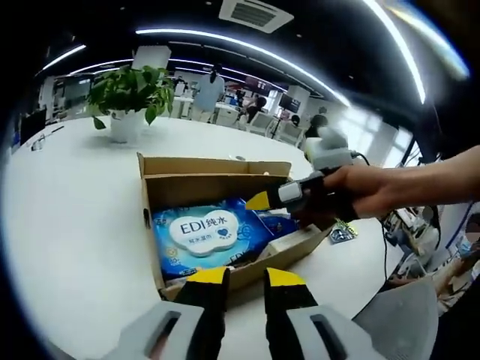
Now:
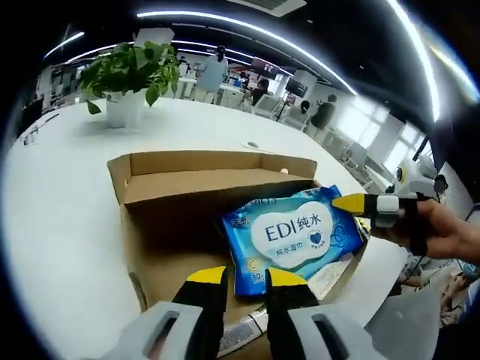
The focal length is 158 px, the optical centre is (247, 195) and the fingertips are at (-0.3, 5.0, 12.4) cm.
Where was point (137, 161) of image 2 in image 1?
[148, 163]
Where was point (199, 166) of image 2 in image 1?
[198, 170]
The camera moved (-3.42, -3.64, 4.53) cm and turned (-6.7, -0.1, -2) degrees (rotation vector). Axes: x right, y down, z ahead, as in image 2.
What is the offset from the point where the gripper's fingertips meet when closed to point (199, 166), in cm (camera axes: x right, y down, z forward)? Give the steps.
In image 1: (198, 170)
Lens distortion: too large to triangulate
Depth by eye ≈ 29.7 cm
Right of the camera ≈ -9.3 cm
Down from the camera ≈ -5.6 cm
From the fingertips = (right, down, depth) - fingertips = (-9.3, -5.6, 29.7) - (-0.3, 5.0, 12.4) = (-9.0, -10.6, 17.3) cm
Between the fingers? no
